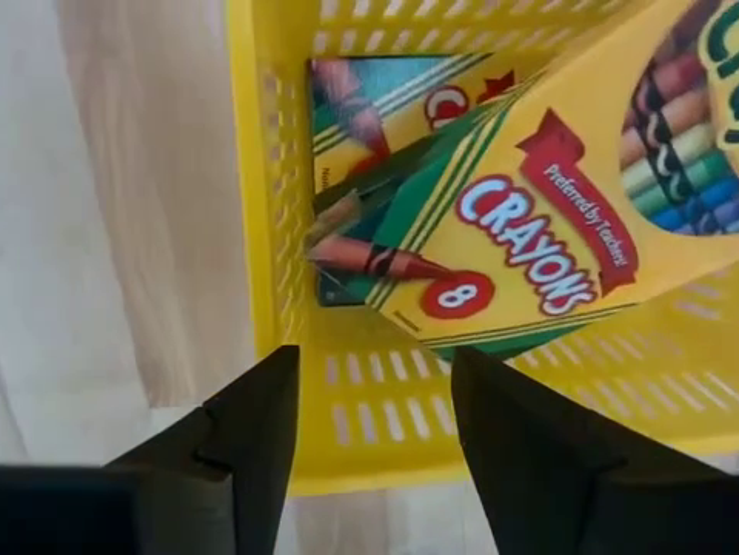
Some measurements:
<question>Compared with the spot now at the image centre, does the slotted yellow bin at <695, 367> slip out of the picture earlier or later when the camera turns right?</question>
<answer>Later</answer>
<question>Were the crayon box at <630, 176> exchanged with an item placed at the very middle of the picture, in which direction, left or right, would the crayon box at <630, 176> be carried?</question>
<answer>Left</answer>
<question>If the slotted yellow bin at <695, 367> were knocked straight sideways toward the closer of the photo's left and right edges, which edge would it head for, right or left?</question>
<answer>Right</answer>
